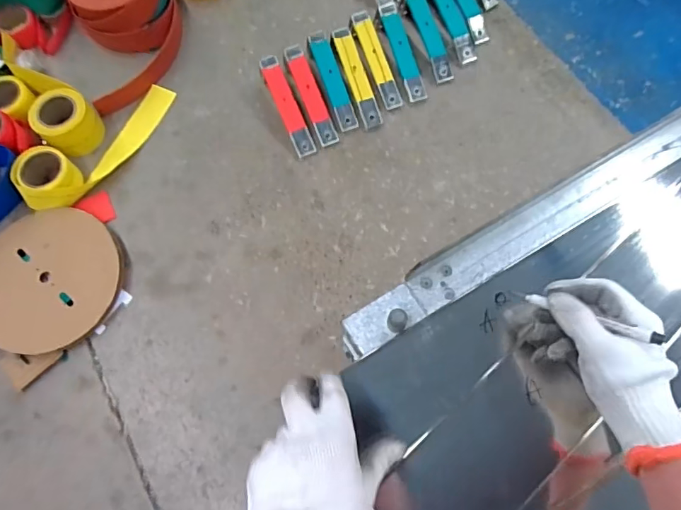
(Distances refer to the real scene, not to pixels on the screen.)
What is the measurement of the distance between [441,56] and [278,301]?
3.418ft

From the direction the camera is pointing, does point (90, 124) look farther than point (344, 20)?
No

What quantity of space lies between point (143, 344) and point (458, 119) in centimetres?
125.5

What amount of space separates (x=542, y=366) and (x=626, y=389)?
126mm

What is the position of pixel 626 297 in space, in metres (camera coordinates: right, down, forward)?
(0.242, 0.036, 0.400)

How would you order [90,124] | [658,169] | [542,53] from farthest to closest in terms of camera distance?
[542,53] → [90,124] → [658,169]

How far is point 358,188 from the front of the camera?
5.084 ft

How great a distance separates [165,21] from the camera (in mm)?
1807

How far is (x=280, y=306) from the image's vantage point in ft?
4.552

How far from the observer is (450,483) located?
0.427m

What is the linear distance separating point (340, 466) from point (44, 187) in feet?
4.859

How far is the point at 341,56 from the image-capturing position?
1.628m

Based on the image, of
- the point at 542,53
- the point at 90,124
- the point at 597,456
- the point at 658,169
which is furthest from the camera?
the point at 542,53

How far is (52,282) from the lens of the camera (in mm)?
1388

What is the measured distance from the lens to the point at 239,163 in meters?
1.576

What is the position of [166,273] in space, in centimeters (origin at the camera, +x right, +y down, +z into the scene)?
(-53.3, 5.5, 142.9)

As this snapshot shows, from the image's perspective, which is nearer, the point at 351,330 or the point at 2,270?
the point at 351,330

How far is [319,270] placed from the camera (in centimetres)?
144.3

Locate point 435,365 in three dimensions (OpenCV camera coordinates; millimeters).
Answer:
(94, 109, 462)

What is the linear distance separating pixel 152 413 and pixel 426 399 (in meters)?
1.062

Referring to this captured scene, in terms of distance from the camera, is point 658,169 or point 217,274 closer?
point 658,169

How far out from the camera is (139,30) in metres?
1.805

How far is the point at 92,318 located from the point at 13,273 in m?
0.280
